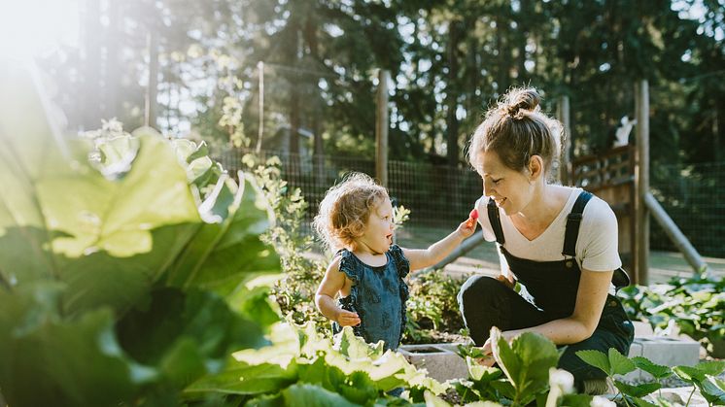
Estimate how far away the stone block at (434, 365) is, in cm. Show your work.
Edge pixels: (400, 347), (467, 376)
Real size ≈ 36.0 cm
Apparent size = √((467 − 400)² + (376 − 347)²) = 73 px
Focal length ≈ 600 px
Depth = focal length × real size / apparent size = 600 × 36.0 / 73 = 295.9 cm
